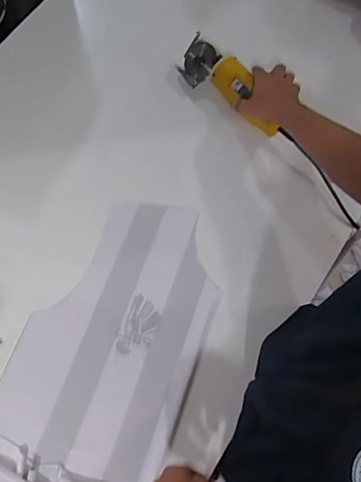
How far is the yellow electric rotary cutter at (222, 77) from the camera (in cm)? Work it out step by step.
Edges: (183, 61), (279, 127)
Actual size across the view ≈ 21.6 cm
Apparent size = sqrt((279 - 183)^2 + (127 - 61)^2) = 116 px
Focal length ≈ 410 px
Distance = focal length * actual size / apparent size = 410 * 21.6 / 116 = 76.3 cm
